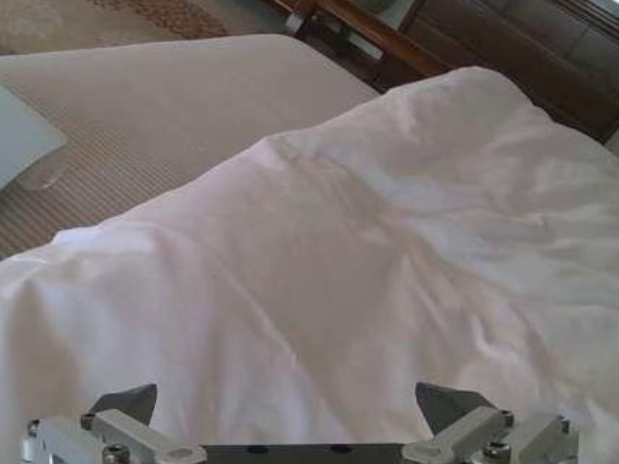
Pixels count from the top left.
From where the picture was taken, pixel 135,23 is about 224.7 centimeters away.
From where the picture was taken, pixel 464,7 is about 277.3 centimeters away.
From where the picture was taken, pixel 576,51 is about 266.4 centimeters away.
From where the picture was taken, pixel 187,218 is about 34.2 centimeters away.
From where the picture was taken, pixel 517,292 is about 60.3 centimeters away.
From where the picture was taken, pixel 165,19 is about 243.2 centimeters away.
